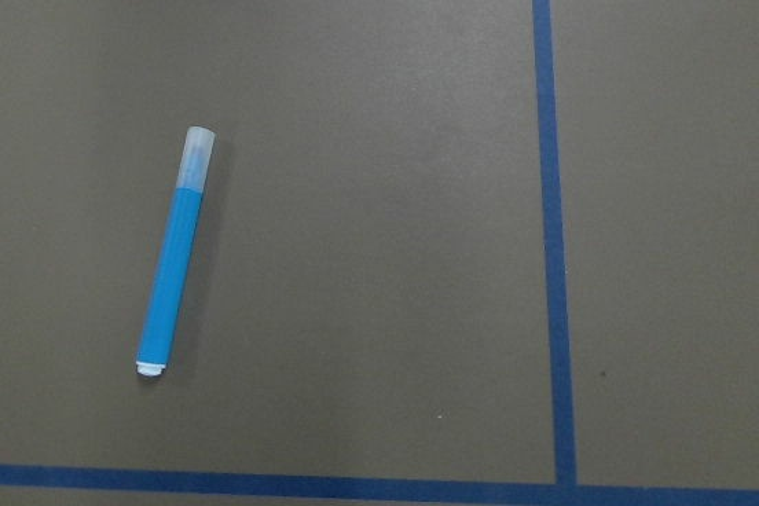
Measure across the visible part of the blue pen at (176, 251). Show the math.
Actual span: about 13.4 cm
Edges: (148, 376), (204, 128)
Span in the image = sqrt((204 - 148)^2 + (376 - 128)^2) = 254 px
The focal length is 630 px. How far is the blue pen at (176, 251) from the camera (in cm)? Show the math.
Depth = focal length * actual span / span in the image = 630 * 13.4 / 254 = 33.2 cm
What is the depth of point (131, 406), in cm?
32.8
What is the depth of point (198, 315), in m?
0.34
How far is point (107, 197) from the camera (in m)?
0.36
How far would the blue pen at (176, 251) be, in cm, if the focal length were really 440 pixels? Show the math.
Depth = focal length * actual span / span in the image = 440 * 13.4 / 254 = 23.2 cm
